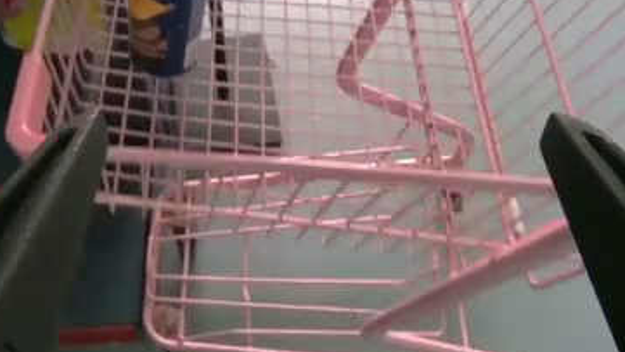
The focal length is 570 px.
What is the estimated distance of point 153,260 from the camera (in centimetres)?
94.7

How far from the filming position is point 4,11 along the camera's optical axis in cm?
60.0

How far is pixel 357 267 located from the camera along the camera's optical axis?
43.78 inches

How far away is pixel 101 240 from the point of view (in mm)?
947

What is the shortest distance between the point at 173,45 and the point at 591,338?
3.323 feet

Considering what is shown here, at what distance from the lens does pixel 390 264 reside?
112.6 cm

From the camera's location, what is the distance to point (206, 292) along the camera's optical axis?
1054 millimetres

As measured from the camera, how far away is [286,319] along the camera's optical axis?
1053mm

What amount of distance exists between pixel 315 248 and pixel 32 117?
2.672 feet

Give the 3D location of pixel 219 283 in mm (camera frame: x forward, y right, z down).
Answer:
(1068, -174, 200)

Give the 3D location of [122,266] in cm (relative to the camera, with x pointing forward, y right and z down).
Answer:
(93.3, -31.4, 14.9)

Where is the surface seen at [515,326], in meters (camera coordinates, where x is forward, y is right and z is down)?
(1.133, 0.387, 0.288)

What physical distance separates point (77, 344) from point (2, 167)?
491 millimetres

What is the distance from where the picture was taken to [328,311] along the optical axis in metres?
1.061

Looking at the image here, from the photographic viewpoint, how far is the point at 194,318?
103.1 centimetres
